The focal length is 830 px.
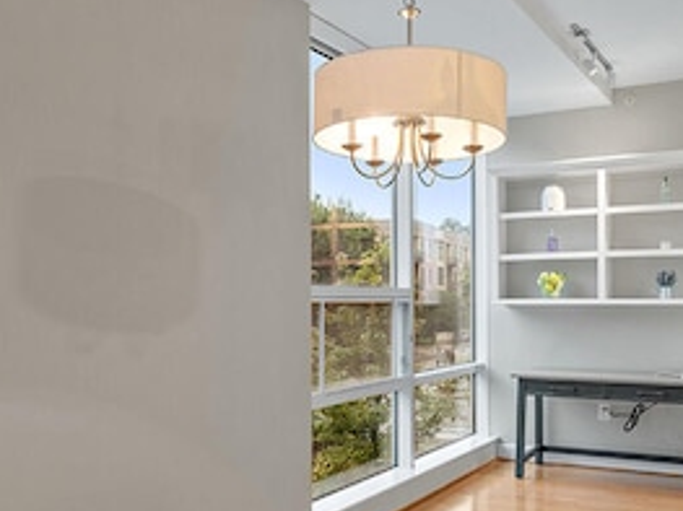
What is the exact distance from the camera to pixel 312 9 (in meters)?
4.23

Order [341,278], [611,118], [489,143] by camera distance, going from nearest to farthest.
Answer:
[489,143]
[341,278]
[611,118]

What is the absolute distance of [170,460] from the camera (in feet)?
10.2

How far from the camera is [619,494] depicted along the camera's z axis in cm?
511

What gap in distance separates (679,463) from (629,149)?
2199 mm

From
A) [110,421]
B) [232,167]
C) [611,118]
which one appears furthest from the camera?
[611,118]

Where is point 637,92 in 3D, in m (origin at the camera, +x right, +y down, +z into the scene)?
(2.06, -1.13, 5.82)

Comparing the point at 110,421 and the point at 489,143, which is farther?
the point at 110,421

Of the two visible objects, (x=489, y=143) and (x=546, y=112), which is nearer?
(x=489, y=143)

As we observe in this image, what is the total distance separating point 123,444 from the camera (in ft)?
9.55

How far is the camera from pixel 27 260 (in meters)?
2.58

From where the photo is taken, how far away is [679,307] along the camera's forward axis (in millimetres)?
5747

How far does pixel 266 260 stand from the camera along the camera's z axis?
371cm

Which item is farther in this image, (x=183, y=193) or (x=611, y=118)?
(x=611, y=118)

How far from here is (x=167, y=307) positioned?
3.13 m

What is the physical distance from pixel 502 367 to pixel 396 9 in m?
3.12

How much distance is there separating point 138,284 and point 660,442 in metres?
4.21

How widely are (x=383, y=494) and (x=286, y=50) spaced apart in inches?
95.8

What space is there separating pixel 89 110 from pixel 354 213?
2097mm

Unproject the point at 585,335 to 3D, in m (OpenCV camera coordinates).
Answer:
(1.80, 0.60, 6.06)

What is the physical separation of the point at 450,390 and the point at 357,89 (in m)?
4.29

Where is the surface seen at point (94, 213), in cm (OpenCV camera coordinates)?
(-84, -14, 282)

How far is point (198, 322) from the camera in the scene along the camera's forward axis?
3.28 meters
